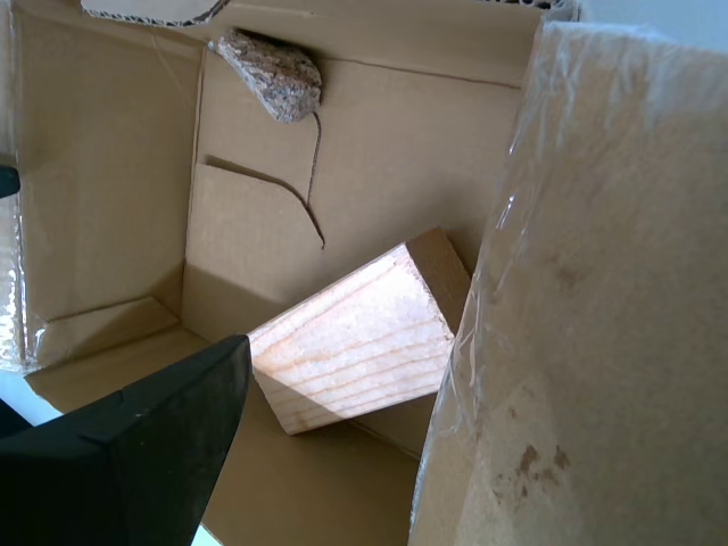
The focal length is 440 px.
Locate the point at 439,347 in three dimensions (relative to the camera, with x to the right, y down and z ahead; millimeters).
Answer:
(29, 27, 177)

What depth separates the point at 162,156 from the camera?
10.59 inches

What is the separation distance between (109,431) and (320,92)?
0.200 meters

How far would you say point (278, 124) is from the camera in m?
0.248

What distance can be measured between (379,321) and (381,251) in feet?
0.169

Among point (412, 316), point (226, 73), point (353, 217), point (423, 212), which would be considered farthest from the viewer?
point (226, 73)

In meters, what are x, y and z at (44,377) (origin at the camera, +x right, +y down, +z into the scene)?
(-0.178, 0.054, 0.245)

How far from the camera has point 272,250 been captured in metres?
0.267

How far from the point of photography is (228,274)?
0.950 feet

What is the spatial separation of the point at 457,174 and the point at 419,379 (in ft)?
0.307

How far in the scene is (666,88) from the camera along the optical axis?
0.050m

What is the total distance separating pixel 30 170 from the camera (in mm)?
215

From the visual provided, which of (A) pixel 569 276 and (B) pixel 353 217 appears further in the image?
(B) pixel 353 217

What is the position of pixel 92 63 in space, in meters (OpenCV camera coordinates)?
(-0.138, -0.109, 0.221)

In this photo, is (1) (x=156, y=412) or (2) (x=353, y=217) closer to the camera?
(1) (x=156, y=412)

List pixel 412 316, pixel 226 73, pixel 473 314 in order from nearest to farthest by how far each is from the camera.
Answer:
pixel 473 314
pixel 412 316
pixel 226 73

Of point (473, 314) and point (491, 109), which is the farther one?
point (491, 109)

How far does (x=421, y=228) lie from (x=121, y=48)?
182 mm

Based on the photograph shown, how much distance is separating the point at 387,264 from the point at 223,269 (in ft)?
0.498

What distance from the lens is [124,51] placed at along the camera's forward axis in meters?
0.231

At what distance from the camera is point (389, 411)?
252 mm

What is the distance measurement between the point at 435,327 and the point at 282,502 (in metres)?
0.111

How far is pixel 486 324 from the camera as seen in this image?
87 mm
